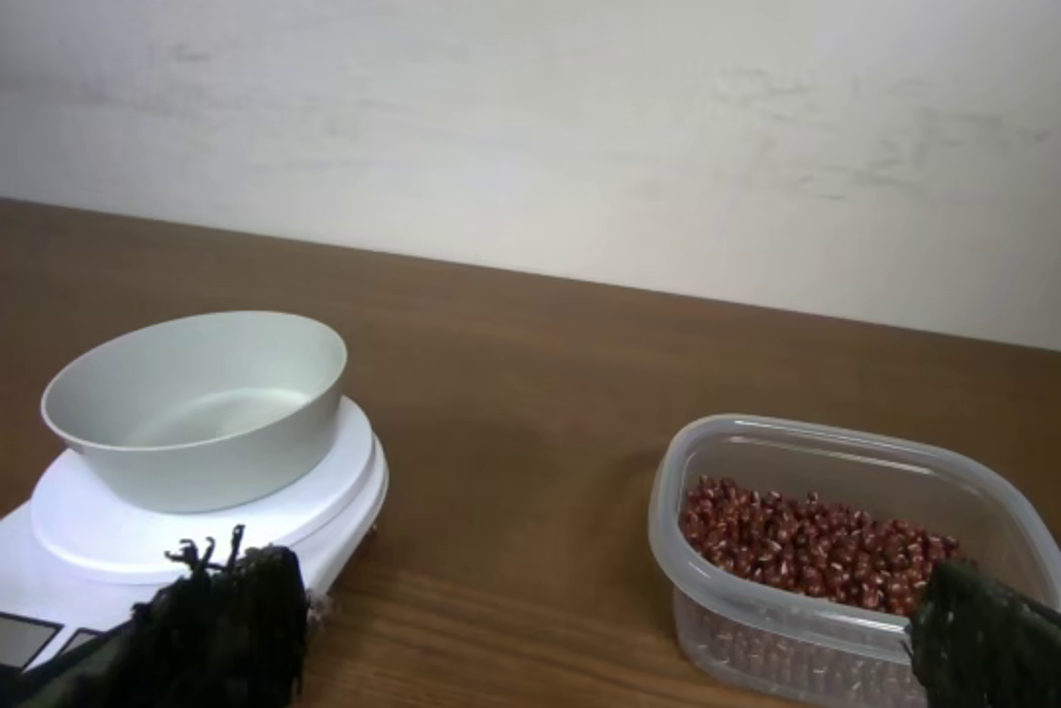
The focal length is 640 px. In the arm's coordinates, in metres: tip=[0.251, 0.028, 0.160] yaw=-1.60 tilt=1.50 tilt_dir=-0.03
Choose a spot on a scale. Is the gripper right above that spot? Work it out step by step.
Scale: pixel (81, 541)
Where the gripper would land: below the picture
Gap right in the picture ≈ -0.218 m
Gap up in the picture ≈ 0.126 m
Picture right, in the arm's axes = (cos(yaw), sin(yaw)) = (cos(-1.60), sin(-1.60)) = (-0.029, -1.000)
Picture up, in the arm's axes = (-sin(yaw), cos(yaw)) = (1.000, -0.029)
Move = gap right × picture right + gap up × picture up = -0.218 × (-0.029, -1.000) + 0.126 × (1.000, -0.029) = (0.132, 0.214) m
New position = tip + move = (0.251, 0.028) + (0.132, 0.214) = (0.383, 0.242) m
Distance to move = √(0.132² + 0.214²) = 0.251 m
Lined up (within 0.02 m)? 0.251 ≥ 0.02, so no
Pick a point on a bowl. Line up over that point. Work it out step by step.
Bowl: pixel (189, 410)
Where the gripper would land: below the picture
Gap right in the picture ≈ -0.218 m
Gap up in the picture ≈ 0.207 m
Picture right, in the arm's axes = (cos(yaw), sin(yaw)) = (cos(-1.60), sin(-1.60)) = (-0.029, -1.000)
Picture up, in the arm's axes = (-sin(yaw), cos(yaw)) = (1.000, -0.029)
Move = gap right × picture right + gap up × picture up = -0.218 × (-0.029, -1.000) + 0.207 × (1.000, -0.029) = (0.213, 0.212) m
New position = tip + move = (0.251, 0.028) + (0.213, 0.212) = (0.464, 0.240) m
Distance to move = √(0.213² + 0.212²) = 0.301 m
Lined up before moving (within 0.02 m)? 0.301 ≥ 0.02, so no
